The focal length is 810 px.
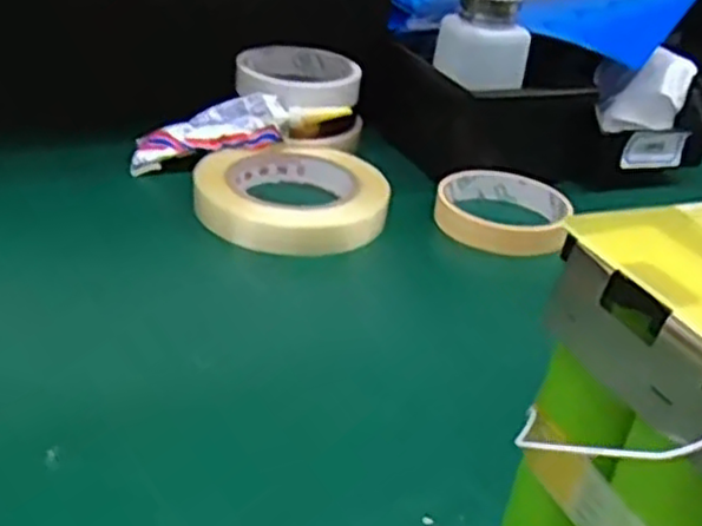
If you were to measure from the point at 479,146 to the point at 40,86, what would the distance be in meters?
0.32

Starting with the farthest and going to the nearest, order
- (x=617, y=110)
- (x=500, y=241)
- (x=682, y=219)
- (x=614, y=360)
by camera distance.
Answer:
1. (x=617, y=110)
2. (x=500, y=241)
3. (x=682, y=219)
4. (x=614, y=360)

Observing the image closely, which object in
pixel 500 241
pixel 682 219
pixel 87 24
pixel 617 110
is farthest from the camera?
pixel 617 110

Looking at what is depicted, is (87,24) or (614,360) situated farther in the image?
(87,24)

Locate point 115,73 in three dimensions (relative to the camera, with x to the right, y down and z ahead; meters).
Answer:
(-0.173, -0.139, 0.585)

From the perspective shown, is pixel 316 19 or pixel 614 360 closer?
pixel 614 360

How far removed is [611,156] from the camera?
0.59 m

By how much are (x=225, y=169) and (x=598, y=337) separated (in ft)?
1.17

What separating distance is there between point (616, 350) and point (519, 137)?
1.331ft

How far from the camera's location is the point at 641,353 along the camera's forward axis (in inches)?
7.61

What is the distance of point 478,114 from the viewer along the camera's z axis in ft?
1.89

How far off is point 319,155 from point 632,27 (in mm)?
240

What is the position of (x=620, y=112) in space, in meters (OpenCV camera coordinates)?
(0.204, -0.114, 0.629)

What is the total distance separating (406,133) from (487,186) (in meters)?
0.08

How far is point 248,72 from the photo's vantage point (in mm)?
568

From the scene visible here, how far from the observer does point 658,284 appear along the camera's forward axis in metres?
0.19

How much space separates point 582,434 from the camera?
0.23 metres

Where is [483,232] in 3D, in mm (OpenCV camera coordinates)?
(81, -18, 503)

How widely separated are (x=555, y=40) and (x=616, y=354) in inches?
16.39

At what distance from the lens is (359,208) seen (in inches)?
19.44

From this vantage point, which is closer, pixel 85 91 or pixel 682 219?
pixel 682 219

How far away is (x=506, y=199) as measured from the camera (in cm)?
56.5

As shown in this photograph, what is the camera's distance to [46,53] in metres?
0.58
